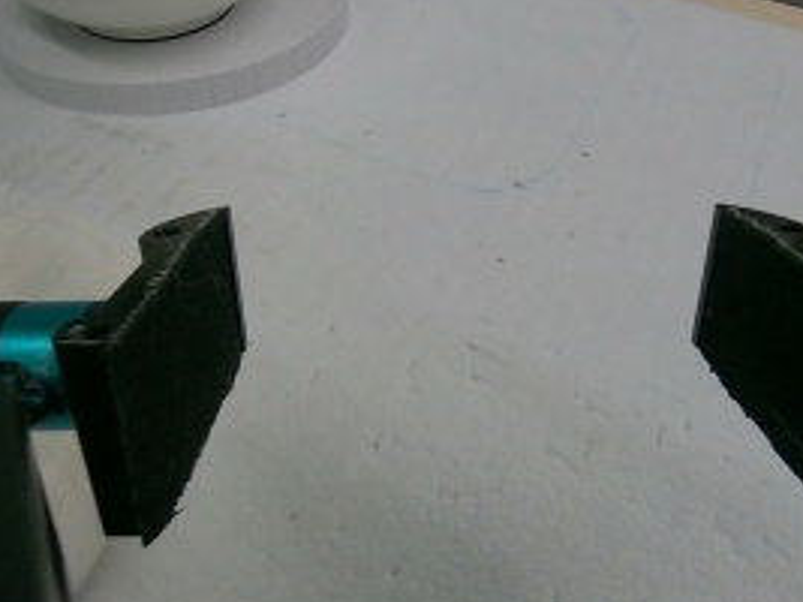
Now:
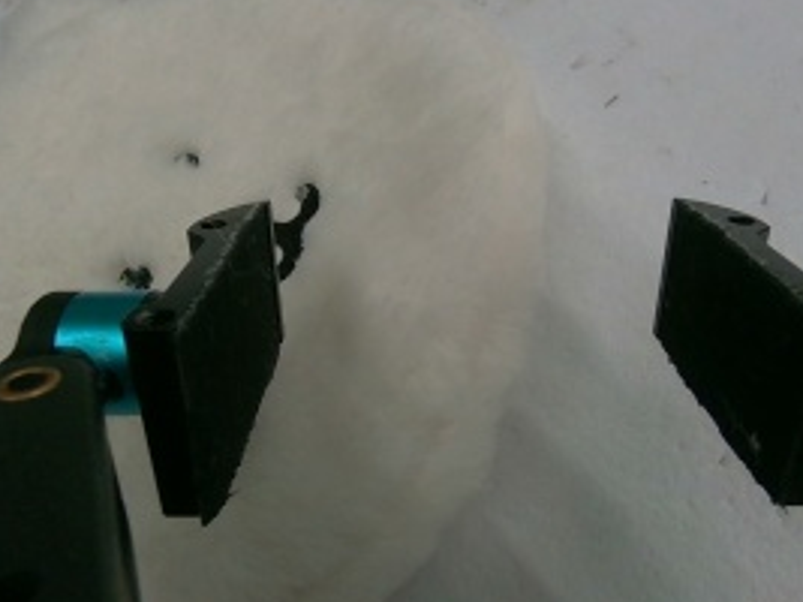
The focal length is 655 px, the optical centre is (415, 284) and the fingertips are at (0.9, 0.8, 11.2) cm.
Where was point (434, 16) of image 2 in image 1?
[59, 229]
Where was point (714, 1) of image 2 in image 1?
[304, 193]
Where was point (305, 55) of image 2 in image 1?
out of view
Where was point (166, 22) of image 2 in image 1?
out of view
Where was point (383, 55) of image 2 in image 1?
[20, 261]
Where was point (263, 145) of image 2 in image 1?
out of view
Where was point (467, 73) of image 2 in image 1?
[83, 268]
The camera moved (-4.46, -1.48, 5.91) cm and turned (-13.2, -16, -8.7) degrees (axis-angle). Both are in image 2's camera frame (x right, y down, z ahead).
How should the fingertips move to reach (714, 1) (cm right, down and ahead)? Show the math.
Same point in image 1: (304, 193)
Lens distortion: small
Without the rotation = (304, 193) rotated by (13.2, 16, 8.7) degrees = (515, 29)
Shift in x = 515 - 714 = -199 px
Pixels from centre = 515 - 415 = 100 px
Depth = (focal length * move right - pixels from centre * move ahead) / shift = (655 * (-4.46) - 100 * 5.91) / (-199) = (-2921.3 - 591) / (-199) = -3512.3 / (-199) = 17.6 cm
Right of the camera = (x - centre x) * depth / focal length = (714 - 415) * 17.6 / 655 = 8.0 cm
Down from the camera = (y - centre y) * depth / focal length = (1 - 284) * 17.6 / 655 = -7.6 cm
Offset = (right, down, depth) - fingertips = (8.0, -7.6, 17.6) - (0.9, 0.8, 11.2) = (7.1, -8.4, 6.4) cm
Would closing now pinch that exact spot? no
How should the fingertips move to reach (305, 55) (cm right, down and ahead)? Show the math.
Same point in image 1: out of view, so can't triangulate
Estimated depth ~ 17.0 cm
Right of the camera = (x - centre x) * depth / focal length = (305 - 415) * 17.0 / 655 = -2.9 cm
Down from the camera = (y - centre y) * depth / focal length = (55 - 284) * 17.0 / 655 = -5.9 cm
Offset = (right, down, depth) - fingertips = (-2.9, -5.9, 17.0) - (0.9, 0.8, 11.2) = (-3.8, -6.7, 5.8) cm
Would closing now pinch that exact spot? no
